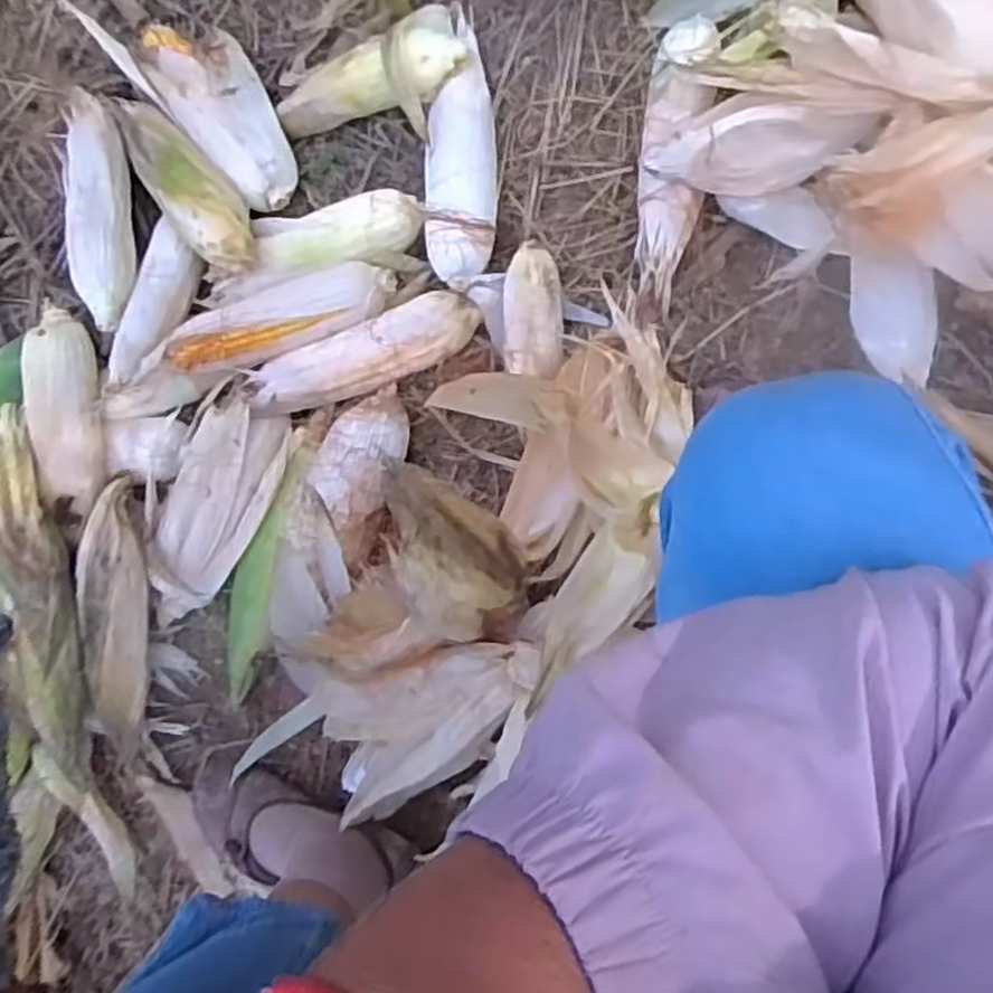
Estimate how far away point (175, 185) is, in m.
0.783
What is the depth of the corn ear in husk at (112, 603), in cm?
79.5
